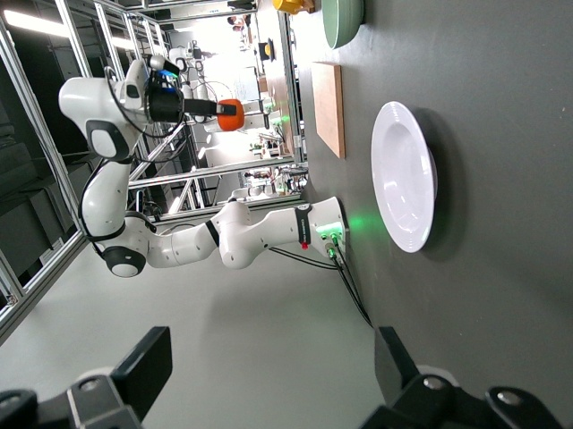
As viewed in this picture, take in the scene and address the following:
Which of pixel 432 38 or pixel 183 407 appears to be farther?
pixel 183 407

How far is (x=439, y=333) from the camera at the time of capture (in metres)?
0.53

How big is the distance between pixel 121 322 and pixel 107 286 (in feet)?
0.84

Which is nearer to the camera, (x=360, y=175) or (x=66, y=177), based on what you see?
(x=360, y=175)

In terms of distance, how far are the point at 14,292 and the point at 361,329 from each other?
1183 mm

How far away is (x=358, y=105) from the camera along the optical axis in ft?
2.45

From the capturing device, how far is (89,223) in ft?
2.79

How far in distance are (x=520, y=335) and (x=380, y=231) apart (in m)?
0.41

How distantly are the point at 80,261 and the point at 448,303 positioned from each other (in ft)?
4.98

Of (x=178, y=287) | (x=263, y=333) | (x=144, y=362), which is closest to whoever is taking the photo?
(x=144, y=362)

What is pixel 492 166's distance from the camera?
13.51 inches

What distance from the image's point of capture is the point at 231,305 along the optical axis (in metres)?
1.10

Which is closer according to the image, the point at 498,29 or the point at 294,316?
the point at 498,29

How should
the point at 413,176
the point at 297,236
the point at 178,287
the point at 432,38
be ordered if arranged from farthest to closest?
the point at 178,287, the point at 297,236, the point at 413,176, the point at 432,38

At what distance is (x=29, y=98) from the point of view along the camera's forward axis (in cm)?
142.7

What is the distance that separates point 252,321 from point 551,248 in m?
0.85

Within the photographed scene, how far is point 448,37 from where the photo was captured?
0.38m

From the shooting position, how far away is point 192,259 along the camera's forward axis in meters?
1.06

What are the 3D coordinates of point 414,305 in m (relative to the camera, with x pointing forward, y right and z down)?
(0.612, 0.221, 0.159)

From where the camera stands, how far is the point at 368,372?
0.83m

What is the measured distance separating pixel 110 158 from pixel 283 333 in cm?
62.6

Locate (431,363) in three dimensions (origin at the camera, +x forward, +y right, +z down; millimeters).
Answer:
(574, 238, 247)

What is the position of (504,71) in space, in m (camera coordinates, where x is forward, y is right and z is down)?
(0.308, 0.193, -0.130)
